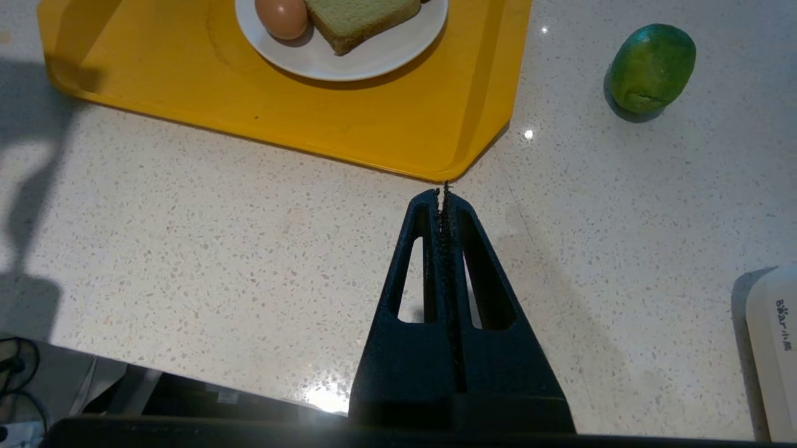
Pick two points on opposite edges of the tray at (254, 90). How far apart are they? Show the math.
Real size ≈ 39.3 cm
Edge pixels: (62, 90), (515, 90)
Size in pixels = 515 - 62 = 453 px
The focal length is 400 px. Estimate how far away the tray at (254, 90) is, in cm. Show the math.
Depth = focal length × real size / size in pixels = 400 × 39.3 / 453 = 34.7 cm
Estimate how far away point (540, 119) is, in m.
0.363
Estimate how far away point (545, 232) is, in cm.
32.9
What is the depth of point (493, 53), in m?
0.350
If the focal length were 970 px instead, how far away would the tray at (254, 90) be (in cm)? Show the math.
Depth = focal length × real size / size in pixels = 970 × 39.3 / 453 = 84.2 cm
